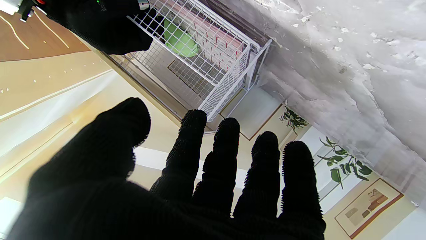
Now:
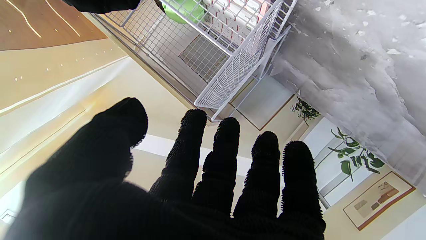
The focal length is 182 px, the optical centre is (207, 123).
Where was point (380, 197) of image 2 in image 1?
[370, 205]
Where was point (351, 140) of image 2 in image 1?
[339, 148]
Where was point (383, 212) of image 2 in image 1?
[374, 220]
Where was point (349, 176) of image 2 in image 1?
[339, 183]
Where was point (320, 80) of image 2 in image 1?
[305, 91]
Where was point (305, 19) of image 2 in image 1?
[284, 34]
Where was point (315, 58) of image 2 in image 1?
[298, 70]
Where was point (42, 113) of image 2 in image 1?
[29, 126]
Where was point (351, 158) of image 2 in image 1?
[340, 165]
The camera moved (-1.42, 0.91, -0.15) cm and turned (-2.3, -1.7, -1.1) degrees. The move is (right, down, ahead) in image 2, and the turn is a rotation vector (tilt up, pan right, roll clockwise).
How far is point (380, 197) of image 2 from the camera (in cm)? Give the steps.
Match in image 1: (370, 205)
Lens distortion: small
Without the rotation = (370, 205) rotated by (2.3, 1.7, 1.1) degrees = (375, 202)
Disparity in x = 375 - 380 = -5 px, too small to triangulate
Depth by eye ≈ 45.9 cm
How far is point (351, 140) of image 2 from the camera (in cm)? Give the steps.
Match in image 1: (339, 148)
Lens distortion: small
Without the rotation = (339, 148) rotated by (2.3, 1.7, 1.1) degrees = (346, 144)
Disparity in x = 346 - 351 = -5 px, too small to triangulate
Depth by eye ≈ 49.1 cm
